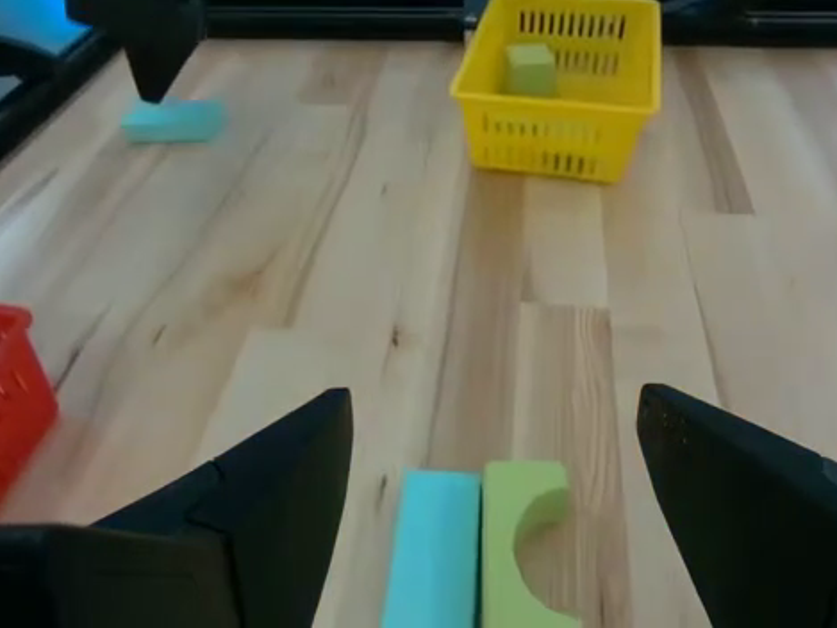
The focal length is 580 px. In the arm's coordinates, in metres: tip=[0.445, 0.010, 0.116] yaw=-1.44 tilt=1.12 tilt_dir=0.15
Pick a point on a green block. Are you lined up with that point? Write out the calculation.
Green block: at (500, 539)
Where the gripper would land if lowered straight down: (483, 586)
Error right in the picture ≈ 0.006 m
Error up in the picture ≈ 0.014 m
Picture right, in the arm's axes = (cos(yaw), sin(yaw)) = (cos(-1.44), sin(-1.44)) = (0.130, -0.991)
Picture up, in the arm's axes = (-sin(yaw), cos(yaw)) = (0.991, 0.130)
Move = error right × picture right + error up × picture up = 0.006 × (0.130, -0.991) + 0.014 × (0.991, 0.130) = (0.015, -0.004) m
Goal = tip + move = (0.445, 0.010) + (0.015, -0.004) = (0.460, 0.006) m
Length of the move = √(0.015² + (-0.004)²) = 0.016 m
Lined up (within 0.02 m)? 0.016 < 0.02, so yes
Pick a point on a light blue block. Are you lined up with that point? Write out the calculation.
Light blue block: at (432, 548)
Where the gripper would land if lowered straight down: (483, 586)
Error right in the picture ≈ -0.017 m
Error up in the picture ≈ 0.017 m
Picture right, in the arm's axes = (cos(yaw), sin(yaw)) = (cos(-1.44), sin(-1.44)) = (0.130, -0.991)
Picture up, in the arm's axes = (-sin(yaw), cos(yaw)) = (0.991, 0.130)
Move = error right × picture right + error up × picture up = -0.017 × (0.130, -0.991) + 0.017 × (0.991, 0.130) = (0.015, 0.019) m
Goal = tip + move = (0.445, 0.010) + (0.015, 0.019) = (0.460, 0.029) m
Length of the move = √(0.015² + 0.019²) = 0.024 m
Lined up (within 0.02 m)? 0.024 ≥ 0.02, so no
